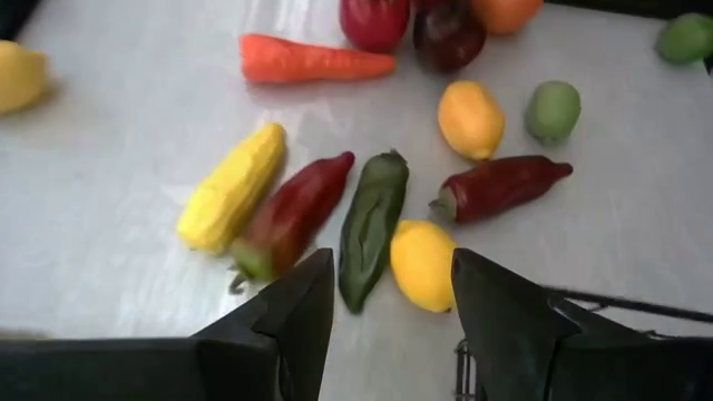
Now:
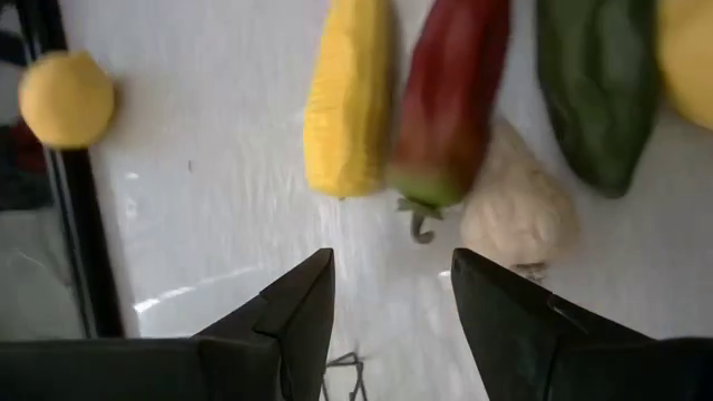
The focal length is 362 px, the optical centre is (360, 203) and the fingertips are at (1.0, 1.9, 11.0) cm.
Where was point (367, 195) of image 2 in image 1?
[211, 253]
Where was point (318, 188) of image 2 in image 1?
[181, 234]
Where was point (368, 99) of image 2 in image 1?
[244, 197]
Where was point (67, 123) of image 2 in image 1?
out of view
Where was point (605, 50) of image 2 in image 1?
[369, 231]
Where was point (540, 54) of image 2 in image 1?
[347, 218]
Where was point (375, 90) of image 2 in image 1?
[251, 194]
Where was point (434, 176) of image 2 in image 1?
[261, 257]
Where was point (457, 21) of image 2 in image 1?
[313, 181]
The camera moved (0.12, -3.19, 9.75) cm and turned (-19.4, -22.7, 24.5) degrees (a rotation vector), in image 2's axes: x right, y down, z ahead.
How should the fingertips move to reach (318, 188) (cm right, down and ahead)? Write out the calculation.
Match in image 1: (181, 234)
Lens distortion: small
Corrected for the turn = (181, 234) rotated by (19.4, 22.7, -24.5) degrees = (335, 151)
Parallax in y = 151 − 188 = -37 px
Pixels from centre = 151 − 203 = -52 px
Depth = (focal length × move down − pixels from centre × move ahead) / parallax = (362 × (-3.19) − (-52) × 9.75) / (-37) = (-1154.78 − (-507)) / (-37) = -647.78 / (-37) = 17.5 cm
Right of the camera = (x − centre x) × depth / focal length = (318 − 360) × 17.5 / 362 = -2.0 cm
Down from the camera = (y − centre y) × depth / focal length = (188 − 203) × 17.5 / 362 = -0.7 cm
Offset = (right, down, depth) − fingertips = (-2.0, -0.7, 17.5) − (1.0, 1.9, 11.0) = (-3.0, -2.6, 6.5) cm
Between the fingers? no
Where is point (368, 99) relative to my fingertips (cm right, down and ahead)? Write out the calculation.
Match in image 1: (244, 197)
Lens distortion: small
Corrected for the turn = (244, 197) rotated by (19.4, 22.7, -24.5) degrees = (368, 94)
Parallax in y = 94 − 99 = -5 px, too small to triangulate
Depth by eye ≈ 17.2 cm
Right of the camera = (x − centre x) × depth / focal length = (368 − 360) × 17.2 / 362 = 0.4 cm
Down from the camera = (y − centre y) × depth / focal length = (99 − 203) × 17.2 / 362 = -4.9 cm
Offset = (right, down, depth) − fingertips = (0.4, -4.9, 17.2) − (1.0, 1.9, 11.0) = (-0.6, -6.8, 6.2) cm
Between the fingers? no
